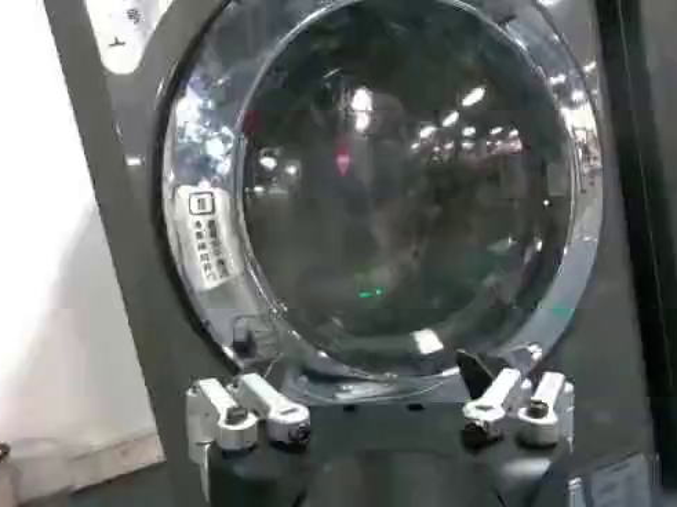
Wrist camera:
Prompt: Relative to the camera, is pixel <57, 181> farther off than the door near <382, 179>? (yes/no)
Response: yes

Prompt: the depth at pixel <526, 205>? Use cm.
Response: 60.9 centimeters or so.

Prompt: Pixel <15, 266> is how far from the camera? Use cm.
Response: I'd say 105.7 centimeters.

Prompt: How far is pixel <432, 255> from me, looking through this camera? Use cm.
Response: Estimated at 59.5 centimeters.

Prompt: What distance is pixel <253, 273> from the camera at? Use cm.
Response: It's about 49.6 centimeters away.

Prompt: Quick one: depth of pixel <641, 306>? Use cm.
Response: I'd estimate 68.4 centimeters.

